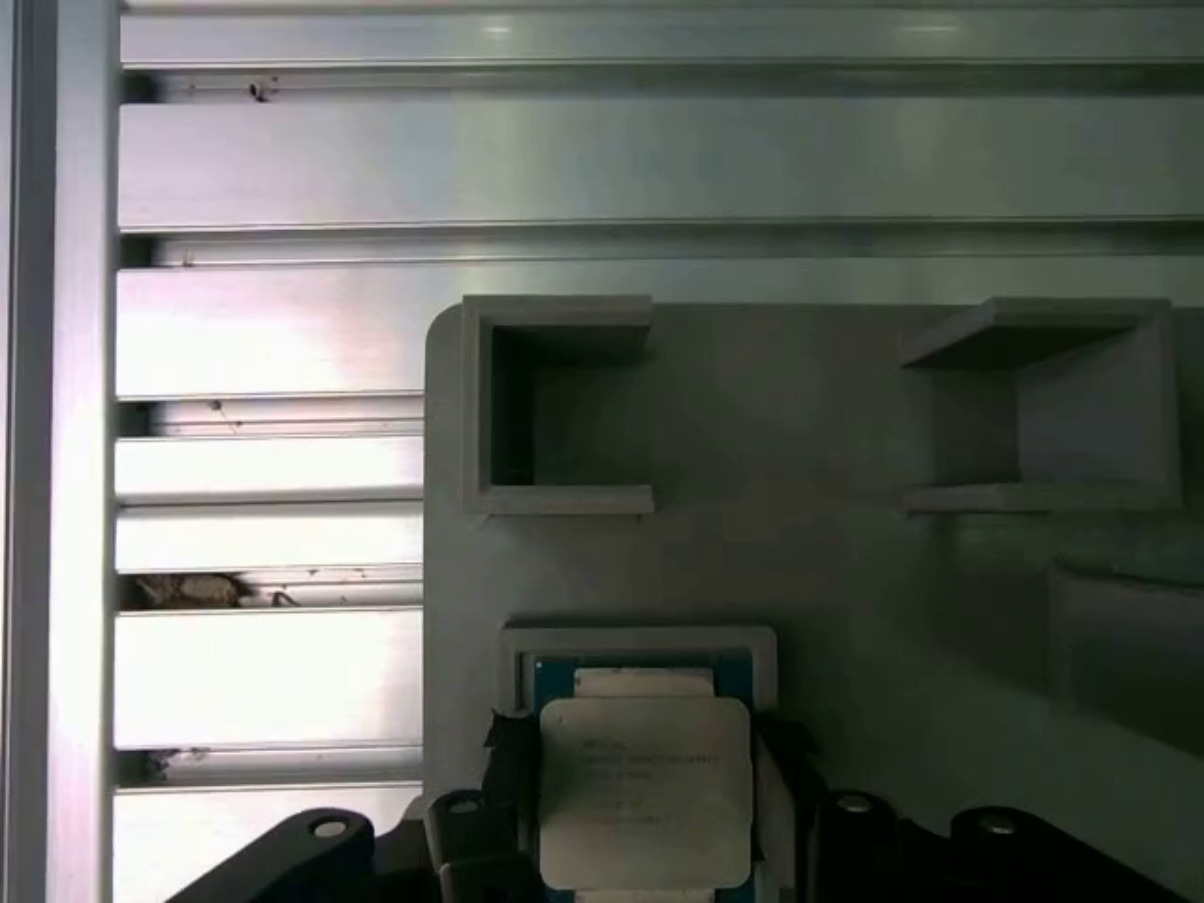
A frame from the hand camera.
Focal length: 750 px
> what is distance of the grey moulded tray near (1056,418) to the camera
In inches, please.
6.1 inches
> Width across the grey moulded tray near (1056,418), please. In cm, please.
4.6 centimeters
